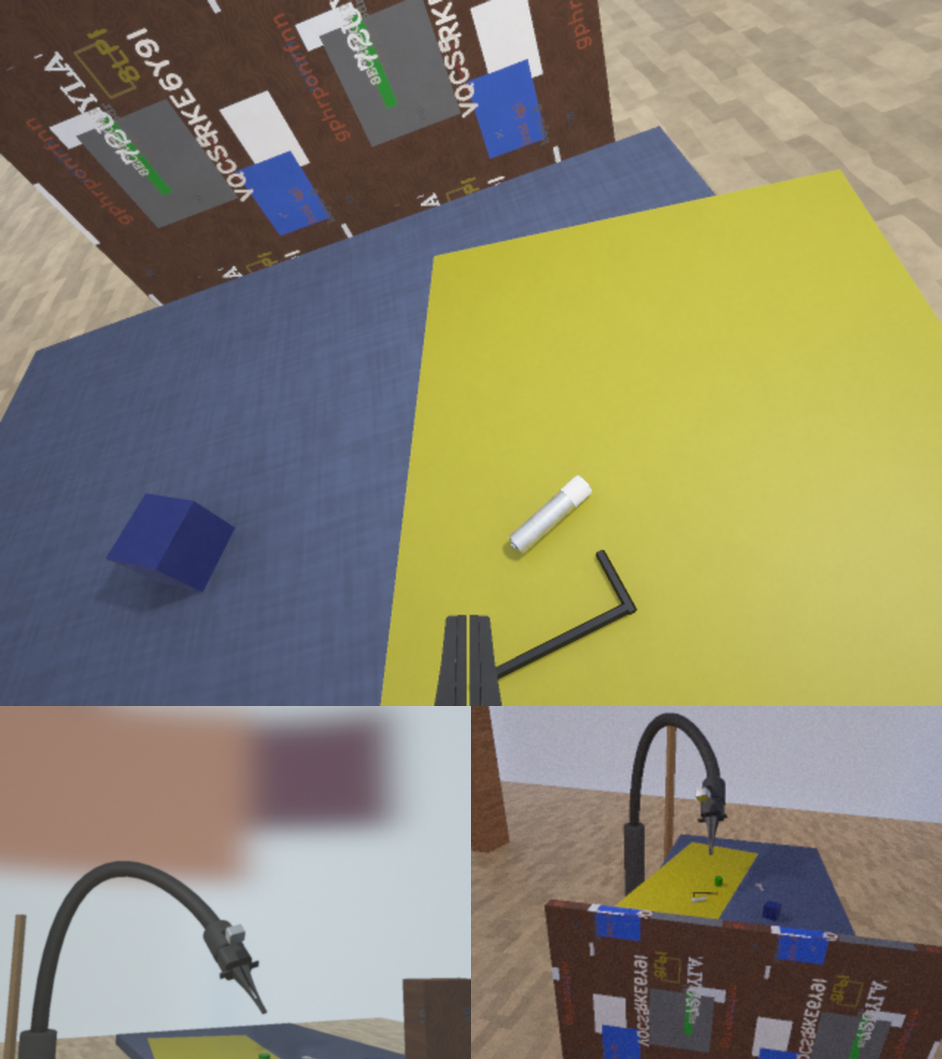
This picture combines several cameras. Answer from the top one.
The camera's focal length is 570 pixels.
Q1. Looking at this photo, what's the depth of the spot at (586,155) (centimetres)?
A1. roughly 44.8 cm

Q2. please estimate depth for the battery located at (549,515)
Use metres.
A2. roughly 0.263 m

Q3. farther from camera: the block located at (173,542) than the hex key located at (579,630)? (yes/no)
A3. yes

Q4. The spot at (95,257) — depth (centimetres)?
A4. roughly 225.4 cm

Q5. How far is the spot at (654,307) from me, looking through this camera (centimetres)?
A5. roughly 33.2 cm

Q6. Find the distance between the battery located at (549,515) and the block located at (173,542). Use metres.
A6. roughly 0.189 m

